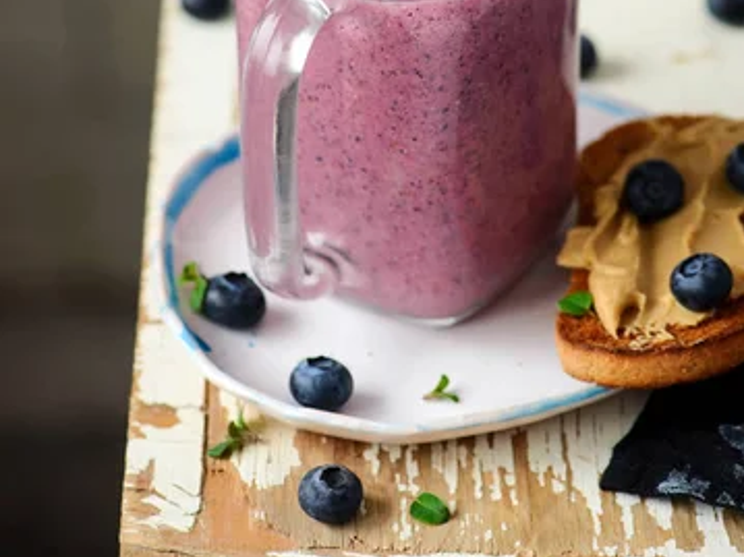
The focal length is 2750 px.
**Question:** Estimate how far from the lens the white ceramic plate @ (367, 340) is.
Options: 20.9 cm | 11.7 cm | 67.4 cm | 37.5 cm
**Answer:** 67.4 cm

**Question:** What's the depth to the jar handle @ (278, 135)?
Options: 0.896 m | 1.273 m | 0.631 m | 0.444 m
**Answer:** 0.631 m

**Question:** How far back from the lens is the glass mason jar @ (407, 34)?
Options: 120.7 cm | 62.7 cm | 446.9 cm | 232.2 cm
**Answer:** 62.7 cm

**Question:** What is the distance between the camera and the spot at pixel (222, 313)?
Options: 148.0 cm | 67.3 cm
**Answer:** 67.3 cm

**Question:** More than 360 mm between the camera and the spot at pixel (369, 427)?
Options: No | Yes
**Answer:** Yes

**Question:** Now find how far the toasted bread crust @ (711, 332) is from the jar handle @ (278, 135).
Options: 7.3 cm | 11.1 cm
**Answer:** 11.1 cm

